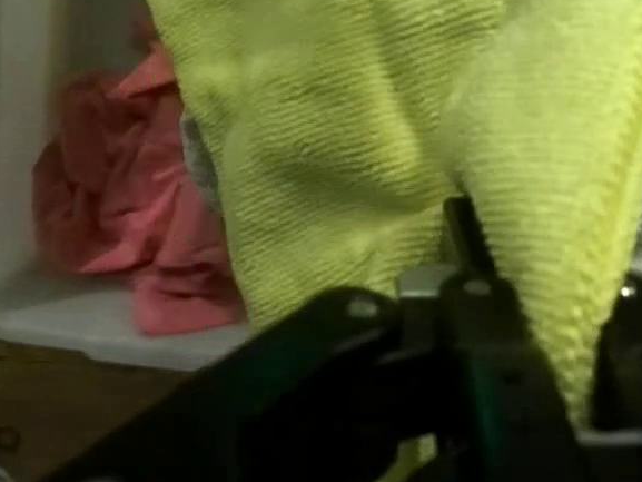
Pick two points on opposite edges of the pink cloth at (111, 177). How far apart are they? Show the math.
True span ≈ 20.0 cm
Endpoints: (80, 78), (161, 334)
Span in the image = √((161 - 80)² + (334 - 78)²) = 269 px
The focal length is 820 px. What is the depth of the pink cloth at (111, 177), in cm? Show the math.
Depth = focal length · true span / span in the image = 820 · 20.0 / 269 = 61.0 cm
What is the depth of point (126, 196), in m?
0.628
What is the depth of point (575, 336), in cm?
12.0
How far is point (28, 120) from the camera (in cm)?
59.8
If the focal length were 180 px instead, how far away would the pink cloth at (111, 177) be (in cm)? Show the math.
Depth = focal length · true span / span in the image = 180 · 20.0 / 269 = 13.4 cm
